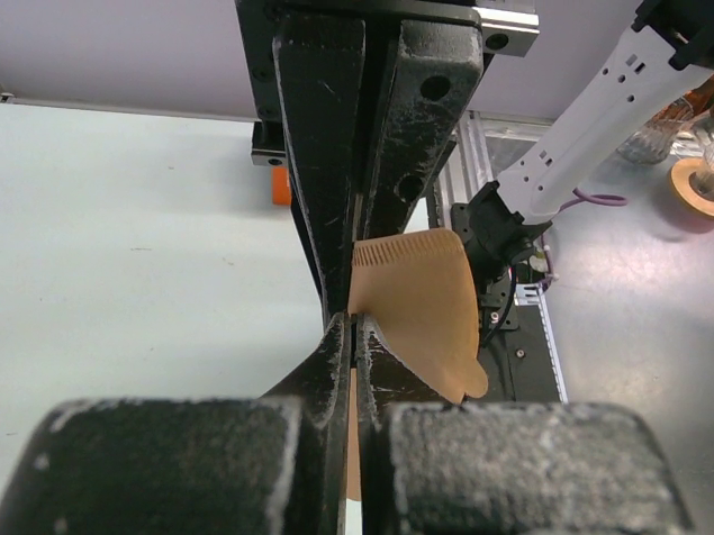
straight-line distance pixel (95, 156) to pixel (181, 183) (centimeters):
14
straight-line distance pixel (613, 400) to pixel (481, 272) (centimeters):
23
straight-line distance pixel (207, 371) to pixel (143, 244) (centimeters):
20
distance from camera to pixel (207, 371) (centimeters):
50
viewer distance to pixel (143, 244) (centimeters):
58
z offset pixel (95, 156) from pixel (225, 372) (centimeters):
13
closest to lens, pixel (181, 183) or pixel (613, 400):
pixel (613, 400)
